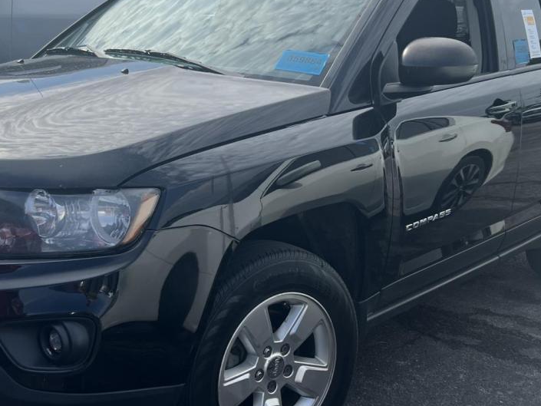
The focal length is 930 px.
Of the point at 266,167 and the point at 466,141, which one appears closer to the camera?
the point at 266,167

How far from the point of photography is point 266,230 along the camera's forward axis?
2966 mm

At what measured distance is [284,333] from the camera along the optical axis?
2.91 metres

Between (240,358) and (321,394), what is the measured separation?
0.36 metres

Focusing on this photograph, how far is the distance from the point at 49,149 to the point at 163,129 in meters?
0.34

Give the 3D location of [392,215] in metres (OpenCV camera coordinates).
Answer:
(0.44, 0.04, 3.36)

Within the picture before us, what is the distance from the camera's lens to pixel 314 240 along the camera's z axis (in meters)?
3.18

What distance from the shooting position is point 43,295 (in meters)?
2.38

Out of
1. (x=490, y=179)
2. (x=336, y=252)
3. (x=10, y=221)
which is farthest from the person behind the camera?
(x=490, y=179)

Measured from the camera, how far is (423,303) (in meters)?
3.95

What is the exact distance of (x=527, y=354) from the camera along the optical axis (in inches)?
167

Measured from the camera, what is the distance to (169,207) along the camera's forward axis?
2.54 meters

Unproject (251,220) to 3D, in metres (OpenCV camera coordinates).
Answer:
(-0.06, 0.05, 2.76)

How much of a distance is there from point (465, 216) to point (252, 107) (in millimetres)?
1300

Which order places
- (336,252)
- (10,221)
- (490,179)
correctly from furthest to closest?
(490,179) > (336,252) > (10,221)

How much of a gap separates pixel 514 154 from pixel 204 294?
207 centimetres

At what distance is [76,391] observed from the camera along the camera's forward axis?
8.06ft

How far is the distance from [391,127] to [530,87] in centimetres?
128

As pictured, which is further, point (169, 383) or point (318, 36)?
point (318, 36)

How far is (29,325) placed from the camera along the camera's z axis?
2397 millimetres

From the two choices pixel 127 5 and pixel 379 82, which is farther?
pixel 127 5

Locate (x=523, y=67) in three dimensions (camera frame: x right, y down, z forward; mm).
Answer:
(1182, -633, 4393)

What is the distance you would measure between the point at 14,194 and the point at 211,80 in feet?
3.49
